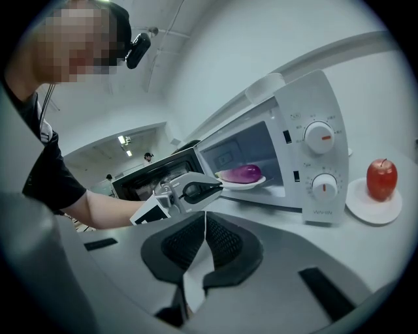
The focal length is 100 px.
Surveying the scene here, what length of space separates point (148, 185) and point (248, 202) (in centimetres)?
37.3

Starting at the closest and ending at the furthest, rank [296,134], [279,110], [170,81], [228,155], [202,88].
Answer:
[296,134] < [279,110] < [228,155] < [202,88] < [170,81]

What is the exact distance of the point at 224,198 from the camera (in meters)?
0.403

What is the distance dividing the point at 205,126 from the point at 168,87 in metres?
1.544

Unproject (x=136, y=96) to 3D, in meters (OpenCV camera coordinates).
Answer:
(-1.828, -1.773, 1.923)

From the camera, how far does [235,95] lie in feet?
3.537

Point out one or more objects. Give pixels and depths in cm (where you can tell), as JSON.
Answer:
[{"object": "red apple", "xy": [381, 180]}, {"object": "plate", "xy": [254, 184]}, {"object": "eggplant", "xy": [245, 173], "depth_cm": 20.7}]

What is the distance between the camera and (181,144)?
261.1 cm

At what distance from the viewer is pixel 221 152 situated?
503 mm

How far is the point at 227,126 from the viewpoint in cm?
24.2

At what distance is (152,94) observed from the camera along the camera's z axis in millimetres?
2182

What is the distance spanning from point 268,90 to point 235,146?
40.0 centimetres

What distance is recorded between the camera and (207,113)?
1.549 m

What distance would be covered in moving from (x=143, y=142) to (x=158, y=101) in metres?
3.661

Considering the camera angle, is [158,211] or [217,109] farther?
[217,109]

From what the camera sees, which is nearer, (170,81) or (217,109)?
(217,109)

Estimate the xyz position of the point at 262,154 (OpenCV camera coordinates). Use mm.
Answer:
(279, -53, 467)

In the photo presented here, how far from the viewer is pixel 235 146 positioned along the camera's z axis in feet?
1.795
